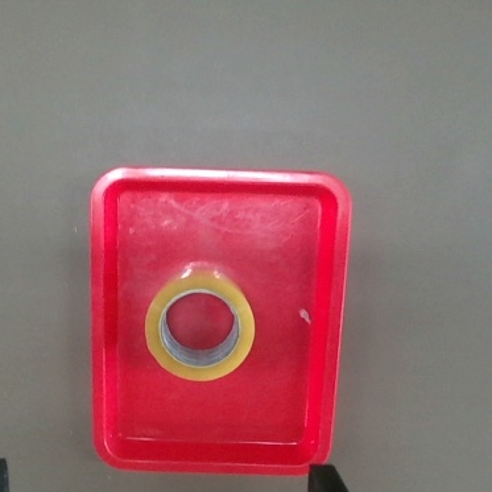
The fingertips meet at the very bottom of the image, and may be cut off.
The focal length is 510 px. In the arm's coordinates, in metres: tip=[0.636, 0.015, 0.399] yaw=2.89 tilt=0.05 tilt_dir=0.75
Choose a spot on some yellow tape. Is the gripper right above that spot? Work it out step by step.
Yellow tape: at (199, 325)
Where the gripper would land: (191, 292)
Error right in the image ~ 0.007 m
Error up in the image ~ -0.046 m
Image right, in the arm's axes = (cos(yaw), sin(yaw)) = (cos(2.89), sin(2.89)) = (-0.969, 0.249)
Image up, in the arm's axes = (-sin(yaw), cos(yaw)) = (-0.249, -0.969)
Move = error right * image right + error up * image up = 0.007 * (-0.969, 0.249) + (-0.046) * (-0.249, -0.969) = (0.005, 0.046) m
Goal = tip + move = (0.636, 0.015) + (0.005, 0.046) = (0.641, 0.061) m
Length of the move = sqrt(0.005**2 + 0.046**2) = 0.046 m
Lined up (within 0.02 m)? 0.046 >= 0.02, so no
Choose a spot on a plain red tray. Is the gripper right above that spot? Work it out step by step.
Plain red tray: at (218, 458)
Where the gripper would land: (191, 292)
Error right in the image ~ 0.027 m
Error up in the image ~ -0.198 m
Image right, in the arm's axes = (cos(yaw), sin(yaw)) = (cos(2.89), sin(2.89)) = (-0.969, 0.249)
Image up, in the arm's axes = (-sin(yaw), cos(yaw)) = (-0.249, -0.969)
Move = error right * image right + error up * image up = 0.027 * (-0.969, 0.249) + (-0.198) * (-0.249, -0.969) = (0.023, 0.199) m
Goal = tip + move = (0.636, 0.015) + (0.023, 0.199) = (0.659, 0.214) m
Length of the move = sqrt(0.023**2 + 0.199**2) = 0.200 m
Lined up (within 0.02 m)? 0.200 >= 0.02, so no
